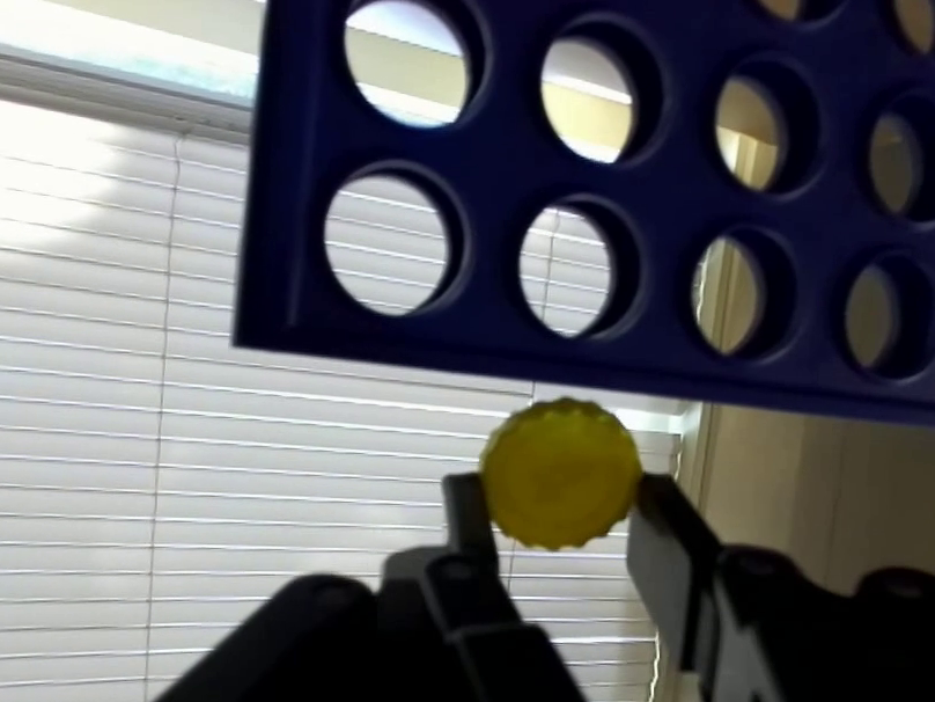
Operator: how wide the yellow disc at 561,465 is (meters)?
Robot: around 0.03 meters
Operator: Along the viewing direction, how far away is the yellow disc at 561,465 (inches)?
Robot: around 6 inches
